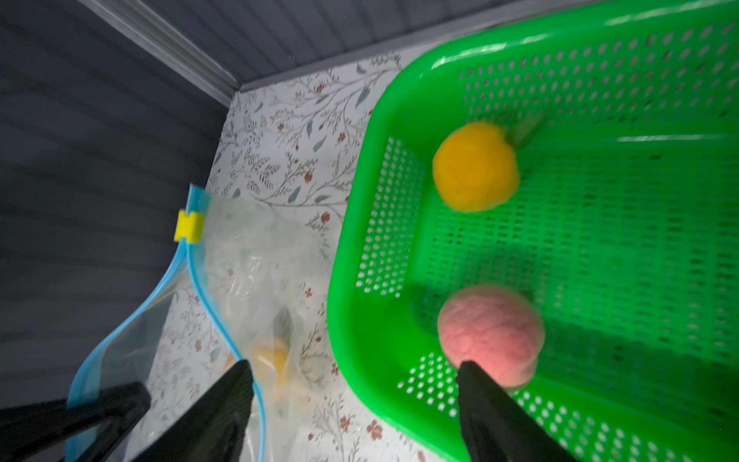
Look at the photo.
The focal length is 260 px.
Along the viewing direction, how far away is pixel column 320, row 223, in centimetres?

36.1 centimetres

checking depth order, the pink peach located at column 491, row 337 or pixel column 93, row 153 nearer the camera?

the pink peach located at column 491, row 337

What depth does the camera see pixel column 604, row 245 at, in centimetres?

20.2 centimetres

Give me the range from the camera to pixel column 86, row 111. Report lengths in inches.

16.6 inches

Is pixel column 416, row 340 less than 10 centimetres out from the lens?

no

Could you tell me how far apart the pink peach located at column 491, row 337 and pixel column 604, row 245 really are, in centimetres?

12.4 centimetres

